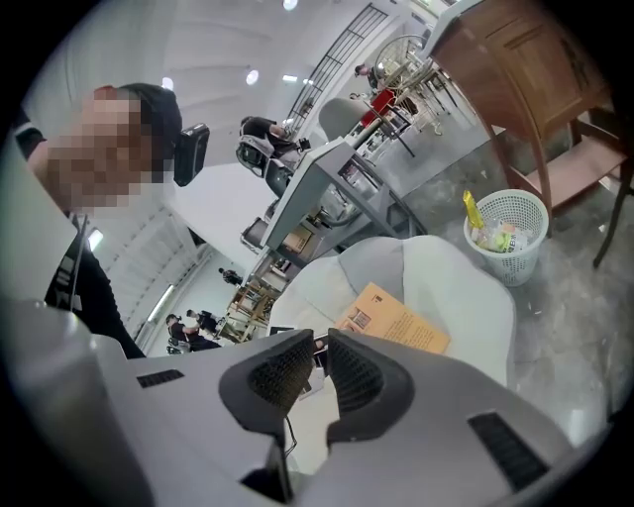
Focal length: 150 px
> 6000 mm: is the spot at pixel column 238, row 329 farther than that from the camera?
no
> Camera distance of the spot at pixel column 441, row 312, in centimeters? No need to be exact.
32 cm
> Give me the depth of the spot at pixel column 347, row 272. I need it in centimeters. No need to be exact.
59 cm
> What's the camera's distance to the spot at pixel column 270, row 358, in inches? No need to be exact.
3 in
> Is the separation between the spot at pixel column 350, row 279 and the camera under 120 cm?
yes
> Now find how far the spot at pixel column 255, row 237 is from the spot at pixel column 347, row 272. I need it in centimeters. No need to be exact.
232 cm
